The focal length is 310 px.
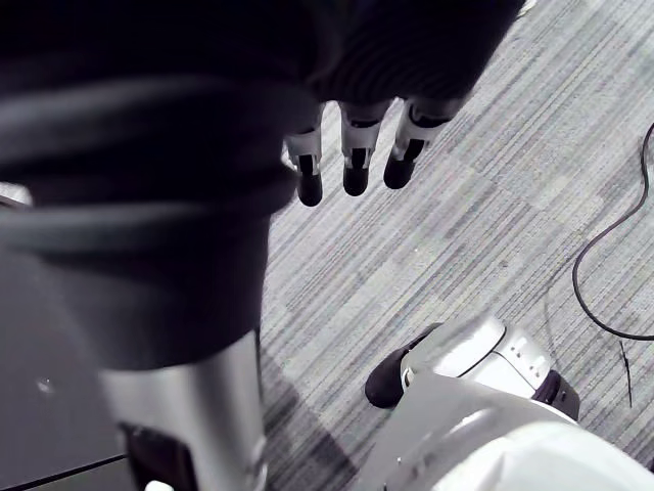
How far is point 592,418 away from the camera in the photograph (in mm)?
491

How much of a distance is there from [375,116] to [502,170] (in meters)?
0.626

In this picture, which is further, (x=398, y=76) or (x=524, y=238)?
(x=524, y=238)

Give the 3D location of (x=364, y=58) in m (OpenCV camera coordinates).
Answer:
(0.010, -0.041, 0.064)

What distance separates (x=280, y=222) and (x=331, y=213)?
0.123 m

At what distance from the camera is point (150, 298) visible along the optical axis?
0.060m

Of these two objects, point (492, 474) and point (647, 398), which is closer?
point (492, 474)

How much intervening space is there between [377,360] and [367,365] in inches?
0.87

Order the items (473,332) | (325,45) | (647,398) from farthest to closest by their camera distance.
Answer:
(647,398), (473,332), (325,45)

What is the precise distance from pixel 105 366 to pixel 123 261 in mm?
25

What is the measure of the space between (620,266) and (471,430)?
2.132 ft

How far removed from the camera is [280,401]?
2.023 ft

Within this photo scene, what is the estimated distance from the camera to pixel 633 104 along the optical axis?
58.5cm

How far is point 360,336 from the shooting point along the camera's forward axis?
0.615 m

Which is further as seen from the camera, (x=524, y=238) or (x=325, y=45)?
(x=524, y=238)

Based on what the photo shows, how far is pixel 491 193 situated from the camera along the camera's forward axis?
618 millimetres

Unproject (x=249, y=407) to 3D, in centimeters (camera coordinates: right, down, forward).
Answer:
(-1.7, 3.8, 7.9)

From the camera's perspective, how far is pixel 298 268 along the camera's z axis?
686 mm

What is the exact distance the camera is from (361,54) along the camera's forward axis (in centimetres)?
6.3

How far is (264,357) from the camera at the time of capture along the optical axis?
65.0 cm

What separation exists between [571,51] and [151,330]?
92.7 centimetres

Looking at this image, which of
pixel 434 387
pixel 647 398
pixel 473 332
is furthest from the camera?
pixel 647 398

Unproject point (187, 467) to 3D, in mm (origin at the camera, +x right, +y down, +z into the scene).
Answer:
(-31, 50, 73)
